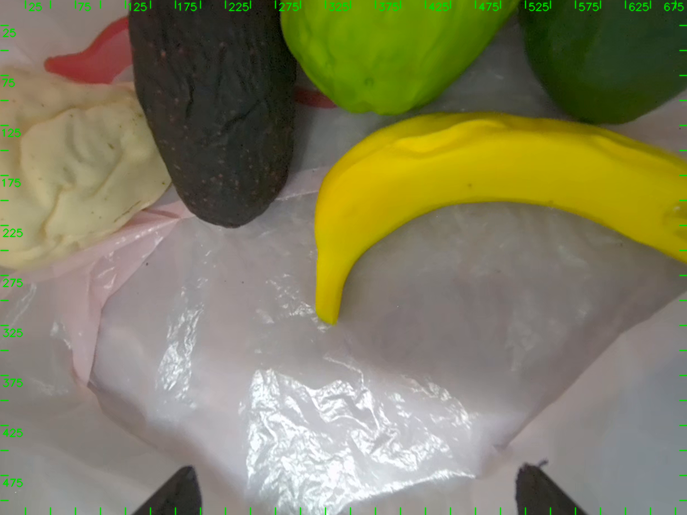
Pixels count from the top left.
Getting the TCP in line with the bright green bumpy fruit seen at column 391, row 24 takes 1.0 cm to the right and 9.7 cm up.
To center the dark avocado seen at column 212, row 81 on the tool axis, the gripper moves 4.2 cm to the left and 8.5 cm up.
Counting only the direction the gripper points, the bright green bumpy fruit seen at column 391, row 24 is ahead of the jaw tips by 5.1 cm.
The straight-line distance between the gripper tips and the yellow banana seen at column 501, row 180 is 9.4 cm.
